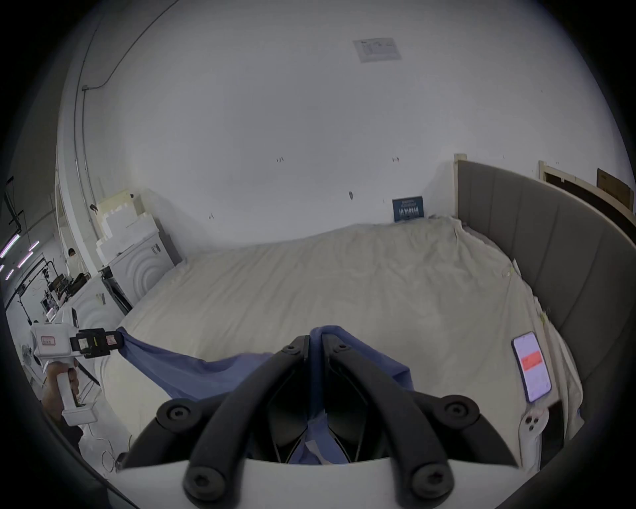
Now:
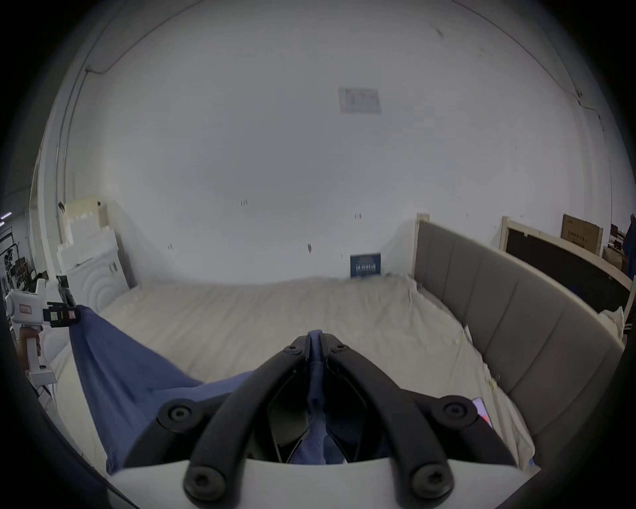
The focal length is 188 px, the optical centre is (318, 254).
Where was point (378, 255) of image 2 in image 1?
[419, 198]
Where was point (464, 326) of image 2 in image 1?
[512, 260]
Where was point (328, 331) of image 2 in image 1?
[379, 269]
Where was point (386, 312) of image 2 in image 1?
[434, 249]
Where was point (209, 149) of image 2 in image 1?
[235, 117]
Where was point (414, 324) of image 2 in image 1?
[463, 259]
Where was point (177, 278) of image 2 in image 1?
[221, 246]
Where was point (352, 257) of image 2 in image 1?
[394, 202]
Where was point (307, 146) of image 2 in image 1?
[333, 97]
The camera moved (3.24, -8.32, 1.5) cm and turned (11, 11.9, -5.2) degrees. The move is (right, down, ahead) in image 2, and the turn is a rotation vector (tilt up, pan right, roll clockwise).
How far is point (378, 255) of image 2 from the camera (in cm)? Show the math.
Same point in image 1: (419, 198)
Lens distortion: too large to triangulate
Depth ~ 103.4 cm
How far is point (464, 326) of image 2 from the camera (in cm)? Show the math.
Same point in image 1: (512, 260)
Lens distortion: too large to triangulate
Depth ~ 48.0 cm
